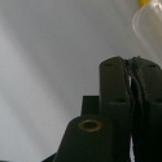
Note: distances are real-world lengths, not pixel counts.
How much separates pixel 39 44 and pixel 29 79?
0.039 m

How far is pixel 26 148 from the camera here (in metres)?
0.301

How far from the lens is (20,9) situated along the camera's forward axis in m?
0.306

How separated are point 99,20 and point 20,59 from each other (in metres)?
0.097

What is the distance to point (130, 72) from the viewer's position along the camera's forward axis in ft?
0.344

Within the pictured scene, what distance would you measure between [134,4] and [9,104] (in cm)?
17.8

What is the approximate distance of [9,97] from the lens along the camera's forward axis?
30.1cm

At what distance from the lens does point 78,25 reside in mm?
313

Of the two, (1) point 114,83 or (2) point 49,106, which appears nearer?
(1) point 114,83

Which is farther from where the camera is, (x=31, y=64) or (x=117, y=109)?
(x=31, y=64)

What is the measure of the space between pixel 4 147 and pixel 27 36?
117 mm

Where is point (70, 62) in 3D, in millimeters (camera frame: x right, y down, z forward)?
(-11, -20, 310)

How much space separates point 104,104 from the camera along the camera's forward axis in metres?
0.080

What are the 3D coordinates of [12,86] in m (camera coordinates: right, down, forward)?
(-0.071, 0.005, 0.302)

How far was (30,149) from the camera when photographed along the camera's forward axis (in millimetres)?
301

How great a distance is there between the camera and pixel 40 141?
0.303 meters

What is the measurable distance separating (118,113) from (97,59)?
0.238 meters

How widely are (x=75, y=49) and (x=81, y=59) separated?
1.1 cm

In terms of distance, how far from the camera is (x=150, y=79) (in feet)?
0.301

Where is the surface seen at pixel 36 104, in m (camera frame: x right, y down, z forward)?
(-0.046, 0.025, 0.304)
